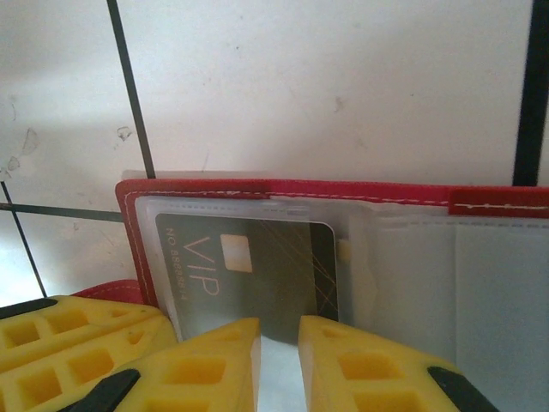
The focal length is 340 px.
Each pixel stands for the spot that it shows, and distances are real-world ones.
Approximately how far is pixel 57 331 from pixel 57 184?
2.43 inches

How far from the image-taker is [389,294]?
0.078 meters

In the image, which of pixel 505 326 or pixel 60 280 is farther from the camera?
pixel 60 280

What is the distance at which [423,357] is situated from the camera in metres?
0.066

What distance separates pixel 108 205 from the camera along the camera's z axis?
126mm

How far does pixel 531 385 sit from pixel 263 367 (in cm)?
6.9

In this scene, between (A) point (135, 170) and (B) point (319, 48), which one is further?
(A) point (135, 170)

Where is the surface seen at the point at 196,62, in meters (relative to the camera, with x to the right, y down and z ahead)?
(-0.021, -0.039, 0.088)

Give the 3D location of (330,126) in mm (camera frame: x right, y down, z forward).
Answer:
(13, -19, 78)

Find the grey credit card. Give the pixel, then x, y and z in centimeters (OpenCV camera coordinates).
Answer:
[250, 266], at (-0.7, 1.6, 9.4)

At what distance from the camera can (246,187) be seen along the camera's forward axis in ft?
0.301

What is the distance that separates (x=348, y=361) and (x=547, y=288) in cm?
4.0

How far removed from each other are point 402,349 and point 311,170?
0.146ft

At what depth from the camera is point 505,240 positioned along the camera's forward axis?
0.205 feet

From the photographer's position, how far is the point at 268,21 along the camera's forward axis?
76 millimetres

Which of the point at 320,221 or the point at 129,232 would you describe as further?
the point at 129,232

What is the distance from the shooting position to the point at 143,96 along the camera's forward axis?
100 millimetres

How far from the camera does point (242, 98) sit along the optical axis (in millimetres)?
86
